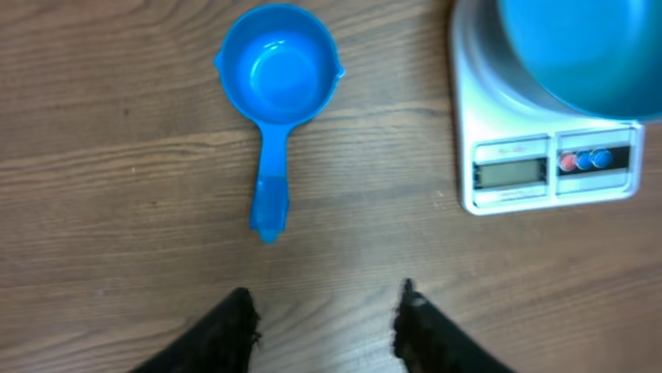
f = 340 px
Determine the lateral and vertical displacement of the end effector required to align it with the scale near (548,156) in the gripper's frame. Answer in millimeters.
Move 183 mm right and 29 mm down.
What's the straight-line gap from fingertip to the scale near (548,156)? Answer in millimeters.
That's about 269 mm.
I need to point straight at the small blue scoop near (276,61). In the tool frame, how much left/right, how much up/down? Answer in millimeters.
Shift 47 mm left and 42 mm up.
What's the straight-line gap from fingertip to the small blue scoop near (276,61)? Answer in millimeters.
That's about 238 mm.
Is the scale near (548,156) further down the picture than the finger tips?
No.
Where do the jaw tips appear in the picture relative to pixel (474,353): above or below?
The jaw tips appear above pixel (474,353) in the picture.
